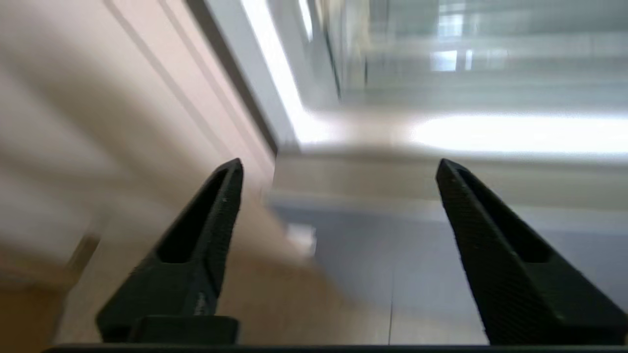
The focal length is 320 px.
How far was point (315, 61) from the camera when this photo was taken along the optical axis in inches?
11.03

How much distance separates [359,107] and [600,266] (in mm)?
309

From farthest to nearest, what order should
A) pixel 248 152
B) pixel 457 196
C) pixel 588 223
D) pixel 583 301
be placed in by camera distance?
pixel 248 152, pixel 588 223, pixel 457 196, pixel 583 301

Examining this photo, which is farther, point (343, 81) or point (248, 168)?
point (248, 168)

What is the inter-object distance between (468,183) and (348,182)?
0.775 ft

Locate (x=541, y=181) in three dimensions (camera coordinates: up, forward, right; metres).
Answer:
(-0.006, 0.302, 0.217)

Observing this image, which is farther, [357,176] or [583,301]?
[357,176]

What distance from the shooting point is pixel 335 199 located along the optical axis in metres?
0.342

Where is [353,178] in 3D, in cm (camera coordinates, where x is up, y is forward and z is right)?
(-0.3, 35.1, 4.2)

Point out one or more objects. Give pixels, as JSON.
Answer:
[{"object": "fridge", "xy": [393, 245]}]

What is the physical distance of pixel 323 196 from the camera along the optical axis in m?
0.347

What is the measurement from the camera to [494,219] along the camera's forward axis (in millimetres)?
99

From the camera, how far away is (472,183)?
0.113 meters

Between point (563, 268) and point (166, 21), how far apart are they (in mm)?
303

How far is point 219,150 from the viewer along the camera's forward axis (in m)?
0.428

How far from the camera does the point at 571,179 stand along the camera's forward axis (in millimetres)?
297

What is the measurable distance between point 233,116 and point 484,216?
313mm

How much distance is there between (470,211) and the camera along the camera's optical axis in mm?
106
